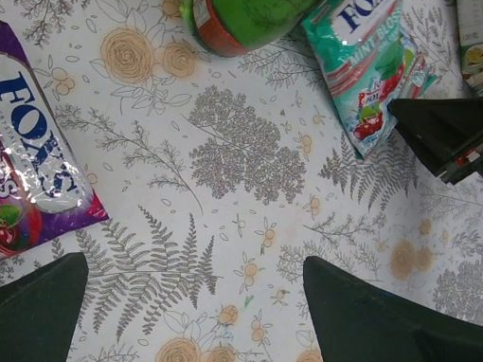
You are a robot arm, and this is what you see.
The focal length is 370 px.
<question>Before grasping the teal candy bag seen at x=371, y=63, does the gripper need to go left?</question>
<answer>no</answer>
<question>Before grasping the green bottle seen at x=233, y=22, does the gripper need to go left?</question>
<answer>no</answer>
<question>Estimate how much forward motion is left before the fingertips draw level with the green bottle seen at x=233, y=22. Use m. A rough figure will do.</question>
<answer>0.18</answer>
